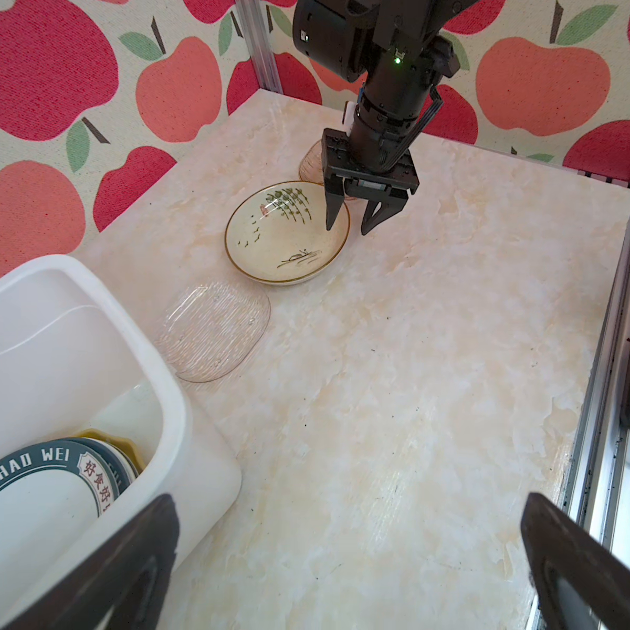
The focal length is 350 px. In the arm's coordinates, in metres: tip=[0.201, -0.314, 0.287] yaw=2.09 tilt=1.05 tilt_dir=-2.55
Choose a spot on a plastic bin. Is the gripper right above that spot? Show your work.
Plastic bin: pixel (16, 337)
Where the gripper would land: (383, 543)
Error right in the picture ≈ -0.303 m
Error up in the picture ≈ 0.141 m
Picture right, in the arm's axes = (cos(yaw), sin(yaw)) = (cos(2.09), sin(2.09)) = (-0.496, 0.868)
Picture up, in the arm's axes = (-sin(yaw), cos(yaw)) = (-0.868, -0.496)
Move = error right · picture right + error up · picture up = -0.303 · (-0.496, 0.868) + 0.141 · (-0.868, -0.496) = (0.028, -0.333) m
Goal = tip + move = (0.201, -0.314) + (0.028, -0.333) = (0.229, -0.647) m
Distance to move = √(0.028² + (-0.333)²) = 0.334 m
Lined up (within 0.02 m)? 0.334 ≥ 0.02, so no
